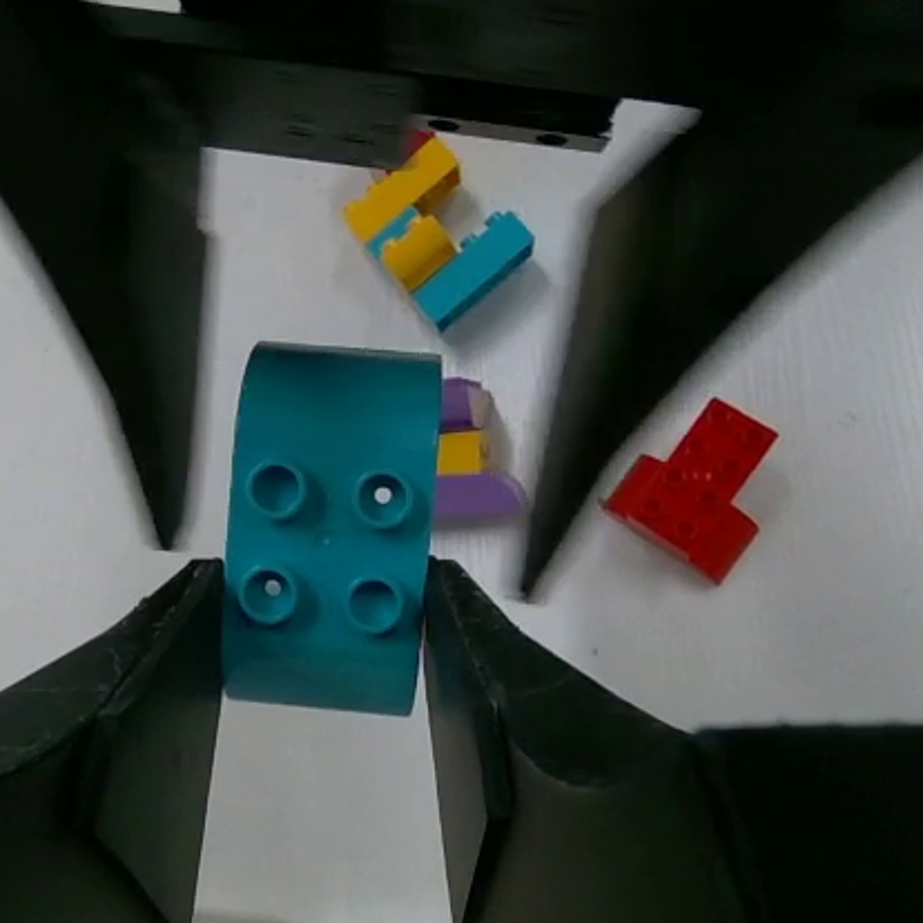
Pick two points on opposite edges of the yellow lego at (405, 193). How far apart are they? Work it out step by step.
Real span ≈ 6.4 cm
Edges: (354, 234), (454, 155)
Apparent span = √((454 - 354)² + (234 - 155)²) = 127 px
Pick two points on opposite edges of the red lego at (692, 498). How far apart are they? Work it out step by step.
Real span ≈ 6.6 cm
Edges: (662, 545), (747, 414)
Apparent span = √((747 - 662)² + (545 - 414)²) = 156 px
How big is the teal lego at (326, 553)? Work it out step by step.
Real span ≈ 6.0 cm
Edges: (315, 704), (343, 351)
Apparent span = √((343 - 315)² + (704 - 351)²) = 354 px
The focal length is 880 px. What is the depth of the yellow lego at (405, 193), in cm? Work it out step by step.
Depth = focal length · real span / apparent span = 880 · 6.4 / 127 = 44.3 cm
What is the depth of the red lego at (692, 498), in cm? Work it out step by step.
Depth = focal length · real span / apparent span = 880 · 6.6 / 156 = 37.2 cm
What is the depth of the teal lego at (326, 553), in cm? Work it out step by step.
Depth = focal length · real span / apparent span = 880 · 6.0 / 354 = 14.9 cm
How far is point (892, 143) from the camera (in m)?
0.088
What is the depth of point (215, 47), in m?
0.118
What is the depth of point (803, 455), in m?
0.392
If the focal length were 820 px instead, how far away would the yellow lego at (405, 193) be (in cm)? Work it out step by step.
Depth = focal length · real span / apparent span = 820 · 6.4 / 127 = 41.3 cm
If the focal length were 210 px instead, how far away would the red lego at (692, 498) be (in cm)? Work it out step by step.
Depth = focal length · real span / apparent span = 210 · 6.6 / 156 = 8.9 cm
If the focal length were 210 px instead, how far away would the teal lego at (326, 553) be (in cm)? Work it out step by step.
Depth = focal length · real span / apparent span = 210 · 6.0 / 354 = 3.6 cm
